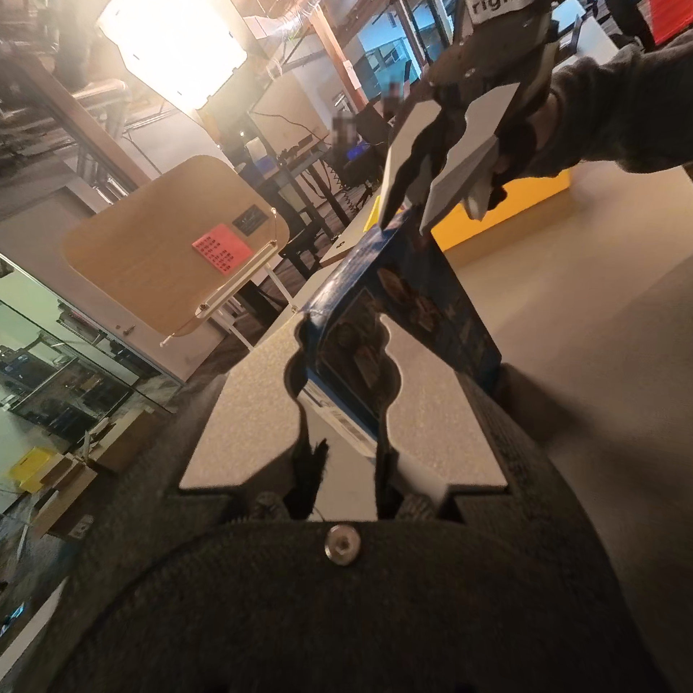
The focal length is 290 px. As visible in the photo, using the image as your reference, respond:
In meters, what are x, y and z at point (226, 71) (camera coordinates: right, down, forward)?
(-0.326, -0.747, 0.789)

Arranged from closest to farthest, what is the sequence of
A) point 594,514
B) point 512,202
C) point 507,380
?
point 594,514 < point 507,380 < point 512,202

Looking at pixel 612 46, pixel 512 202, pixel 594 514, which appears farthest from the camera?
pixel 612 46

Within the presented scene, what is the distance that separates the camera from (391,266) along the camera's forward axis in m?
0.173

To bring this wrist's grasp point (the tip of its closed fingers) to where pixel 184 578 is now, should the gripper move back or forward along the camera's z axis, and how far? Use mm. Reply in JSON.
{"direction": "back", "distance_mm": 106}

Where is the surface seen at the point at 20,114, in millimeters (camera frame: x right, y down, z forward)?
(-2531, -1798, 2254)

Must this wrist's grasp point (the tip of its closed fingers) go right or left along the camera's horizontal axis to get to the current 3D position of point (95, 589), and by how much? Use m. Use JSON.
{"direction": "left", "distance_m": 0.042}

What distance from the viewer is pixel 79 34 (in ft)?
7.188

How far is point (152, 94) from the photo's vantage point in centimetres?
380.9

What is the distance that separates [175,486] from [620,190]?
1.618 feet

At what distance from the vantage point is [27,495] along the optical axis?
15.832 ft

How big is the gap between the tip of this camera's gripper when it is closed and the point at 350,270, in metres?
0.034

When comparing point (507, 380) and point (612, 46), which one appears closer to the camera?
point (507, 380)

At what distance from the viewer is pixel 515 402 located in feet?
0.752

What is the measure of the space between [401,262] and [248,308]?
3.171 meters

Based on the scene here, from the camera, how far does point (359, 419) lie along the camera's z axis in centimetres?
15.1

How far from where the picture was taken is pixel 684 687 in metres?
0.110

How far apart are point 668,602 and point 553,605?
0.153m

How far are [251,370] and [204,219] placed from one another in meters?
0.571

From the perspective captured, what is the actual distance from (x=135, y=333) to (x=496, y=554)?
4.353 meters

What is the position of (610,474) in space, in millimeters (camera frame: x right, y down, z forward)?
(150, 73, 166)

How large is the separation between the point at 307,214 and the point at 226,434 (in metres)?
3.723

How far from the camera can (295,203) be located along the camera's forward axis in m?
3.200

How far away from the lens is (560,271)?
0.301 meters

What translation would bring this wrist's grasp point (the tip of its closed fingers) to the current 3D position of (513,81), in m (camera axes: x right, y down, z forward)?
(0.100, -0.143, 0.022)

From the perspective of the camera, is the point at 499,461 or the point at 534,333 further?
the point at 534,333

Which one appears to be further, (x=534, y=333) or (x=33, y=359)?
(x=33, y=359)
